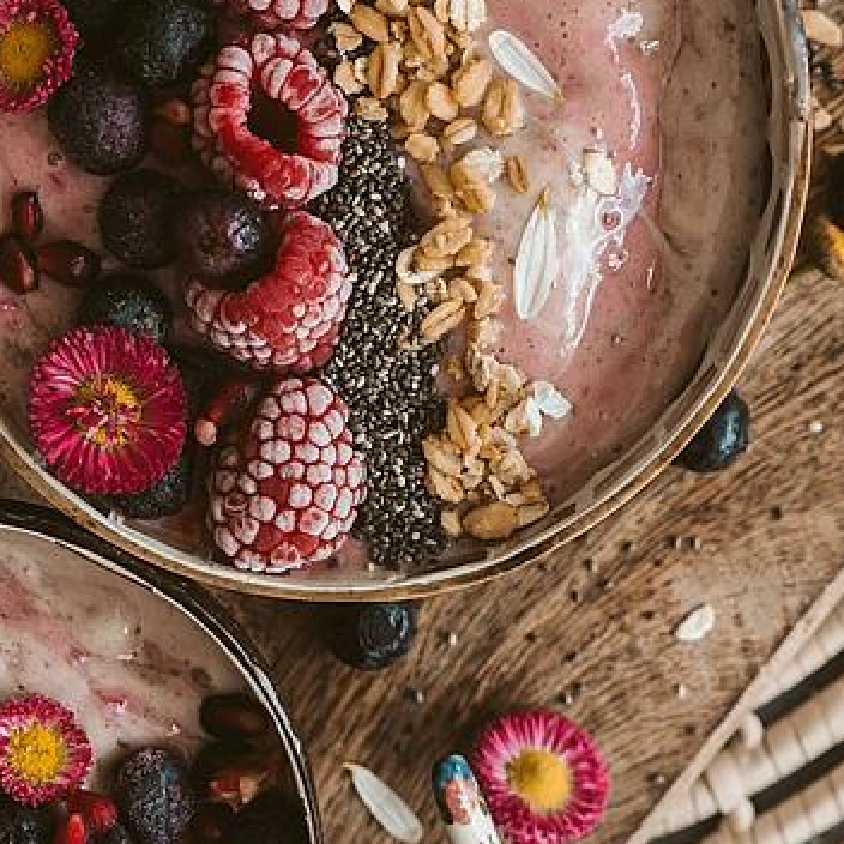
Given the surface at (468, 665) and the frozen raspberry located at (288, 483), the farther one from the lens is the surface at (468, 665).
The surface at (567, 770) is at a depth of 428 mm.
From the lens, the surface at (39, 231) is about 387 mm away.
